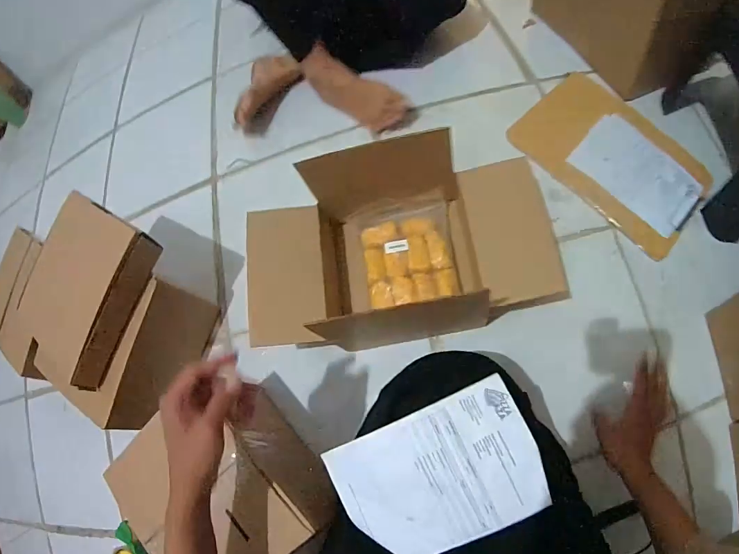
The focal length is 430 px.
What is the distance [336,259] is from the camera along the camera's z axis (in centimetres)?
63.8

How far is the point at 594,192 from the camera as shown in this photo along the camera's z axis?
1.967 feet

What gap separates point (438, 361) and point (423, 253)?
6.96 inches

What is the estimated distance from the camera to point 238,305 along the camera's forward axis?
0.66 m

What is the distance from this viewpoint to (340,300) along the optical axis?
1.982ft

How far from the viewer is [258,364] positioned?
2.011 ft

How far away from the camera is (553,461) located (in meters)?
0.44

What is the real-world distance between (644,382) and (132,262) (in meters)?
0.64

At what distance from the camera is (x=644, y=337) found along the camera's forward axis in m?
0.52

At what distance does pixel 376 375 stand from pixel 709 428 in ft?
1.64

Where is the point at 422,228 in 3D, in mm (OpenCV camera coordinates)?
(74, -68, 595)

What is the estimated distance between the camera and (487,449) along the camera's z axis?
37.2 cm

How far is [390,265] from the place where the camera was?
590mm

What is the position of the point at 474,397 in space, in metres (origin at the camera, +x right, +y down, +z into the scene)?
(0.103, 0.118, 0.398)

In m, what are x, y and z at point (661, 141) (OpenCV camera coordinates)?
(0.498, -0.243, 0.585)
